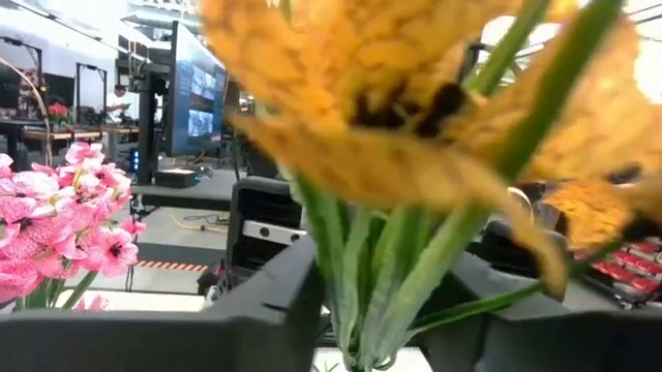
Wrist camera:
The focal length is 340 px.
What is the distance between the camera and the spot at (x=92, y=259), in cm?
Around 23.7 cm.
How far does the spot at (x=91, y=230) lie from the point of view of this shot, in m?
The camera is 0.241 m from the spot at (x=91, y=230).
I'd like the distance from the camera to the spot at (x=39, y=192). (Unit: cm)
The camera is 20.8 cm from the spot at (x=39, y=192).
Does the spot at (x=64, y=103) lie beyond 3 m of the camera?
Yes.
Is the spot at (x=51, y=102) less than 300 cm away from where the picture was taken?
No.
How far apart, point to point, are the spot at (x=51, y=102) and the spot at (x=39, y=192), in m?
They're about 4.969 m apart.
